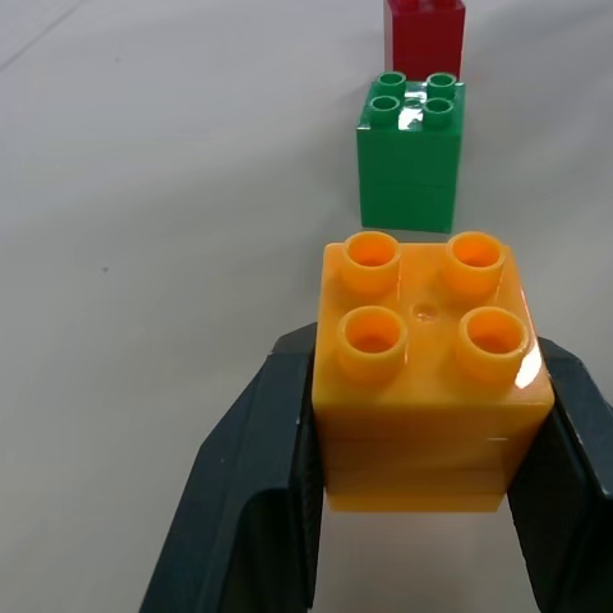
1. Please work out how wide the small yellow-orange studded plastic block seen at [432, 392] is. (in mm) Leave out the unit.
32
